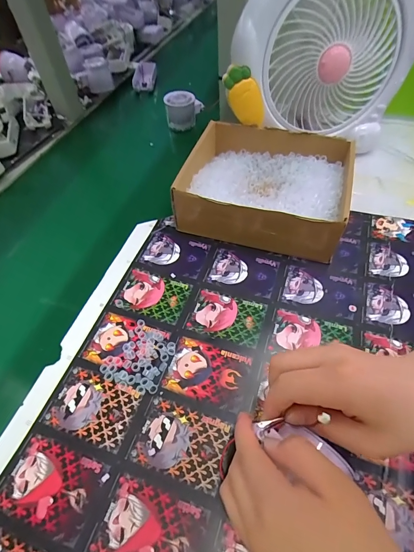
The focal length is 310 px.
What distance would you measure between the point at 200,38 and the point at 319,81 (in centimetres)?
87.2

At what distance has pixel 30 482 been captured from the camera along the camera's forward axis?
0.27 metres

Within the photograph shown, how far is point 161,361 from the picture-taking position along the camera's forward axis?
0.32m

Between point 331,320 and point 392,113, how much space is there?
437mm

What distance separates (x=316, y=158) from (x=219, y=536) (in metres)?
0.45

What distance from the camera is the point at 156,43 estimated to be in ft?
2.66

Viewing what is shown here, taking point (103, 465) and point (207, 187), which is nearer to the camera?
point (103, 465)

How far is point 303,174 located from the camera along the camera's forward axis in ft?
1.45

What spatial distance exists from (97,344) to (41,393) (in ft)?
0.22

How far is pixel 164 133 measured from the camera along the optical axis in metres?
0.67

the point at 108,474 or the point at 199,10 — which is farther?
the point at 199,10

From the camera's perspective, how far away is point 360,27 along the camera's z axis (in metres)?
0.42

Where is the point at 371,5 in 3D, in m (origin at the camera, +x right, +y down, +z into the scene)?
(0.245, -0.403, 0.465)

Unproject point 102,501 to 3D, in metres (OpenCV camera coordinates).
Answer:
(-0.086, 0.185, 0.257)

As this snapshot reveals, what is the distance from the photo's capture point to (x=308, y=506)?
7.19 inches

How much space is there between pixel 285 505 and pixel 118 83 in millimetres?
814

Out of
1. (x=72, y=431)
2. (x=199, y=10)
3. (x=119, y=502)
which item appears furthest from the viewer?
(x=199, y=10)

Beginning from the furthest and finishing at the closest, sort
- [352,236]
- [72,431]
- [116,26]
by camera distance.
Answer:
[116,26], [352,236], [72,431]

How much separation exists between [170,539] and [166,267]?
0.27 meters

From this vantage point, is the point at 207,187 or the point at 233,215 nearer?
the point at 233,215

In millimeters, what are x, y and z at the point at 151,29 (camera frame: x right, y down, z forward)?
(-145, -643, 814)

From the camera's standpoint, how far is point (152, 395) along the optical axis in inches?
12.01

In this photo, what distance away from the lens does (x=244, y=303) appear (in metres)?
0.36
